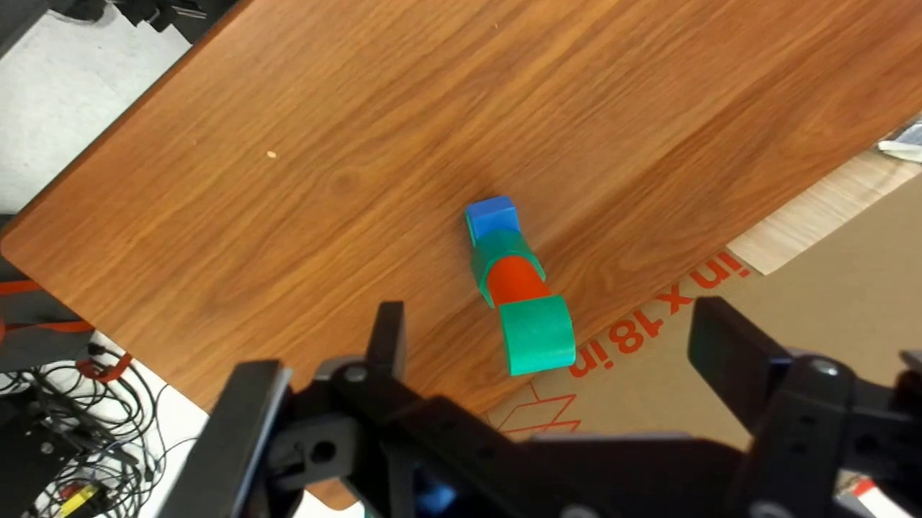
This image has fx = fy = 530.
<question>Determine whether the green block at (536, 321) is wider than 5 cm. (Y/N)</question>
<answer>N</answer>
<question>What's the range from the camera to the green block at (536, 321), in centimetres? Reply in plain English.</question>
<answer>In camera coordinates, the green block at (536, 321) has a depth of 23.7 cm.</answer>
